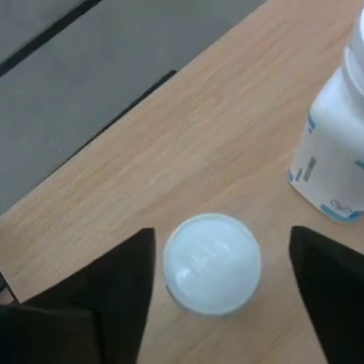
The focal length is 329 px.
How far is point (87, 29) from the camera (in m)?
1.498
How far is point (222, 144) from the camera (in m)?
0.160
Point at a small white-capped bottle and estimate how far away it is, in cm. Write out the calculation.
Pixel: (211, 263)
Endpoints: (212, 213), (212, 315)
Apparent size = 315 - 213 = 102 px
True size ≈ 2.5 cm
Depth = focal length * true size / apparent size = 329 * 2.5 / 102 = 8.1 cm
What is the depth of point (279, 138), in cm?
15.7
